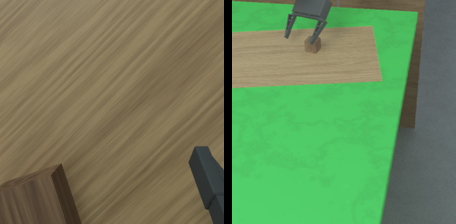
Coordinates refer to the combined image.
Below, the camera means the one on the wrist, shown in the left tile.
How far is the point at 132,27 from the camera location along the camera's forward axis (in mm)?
169

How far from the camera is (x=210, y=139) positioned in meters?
0.170

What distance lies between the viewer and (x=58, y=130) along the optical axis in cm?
16.9

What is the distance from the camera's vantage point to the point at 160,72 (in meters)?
0.169

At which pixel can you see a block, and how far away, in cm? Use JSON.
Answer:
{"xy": [33, 218], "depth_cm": 13.8}

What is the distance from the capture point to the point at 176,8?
16.9 centimetres
